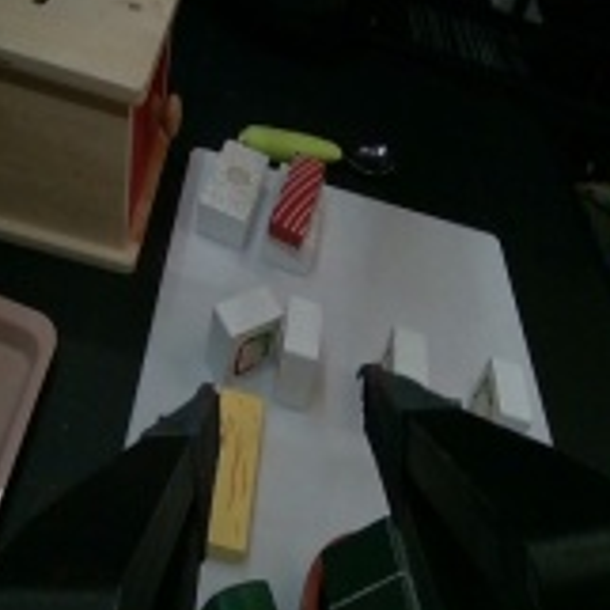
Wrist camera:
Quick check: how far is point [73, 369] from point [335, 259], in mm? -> approximately 206mm
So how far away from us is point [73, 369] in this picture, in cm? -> approximately 35.1cm
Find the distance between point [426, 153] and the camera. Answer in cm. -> approximately 58.8cm
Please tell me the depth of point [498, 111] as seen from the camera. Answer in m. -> approximately 0.673m
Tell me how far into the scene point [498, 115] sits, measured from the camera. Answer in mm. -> approximately 667mm
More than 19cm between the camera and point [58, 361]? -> yes
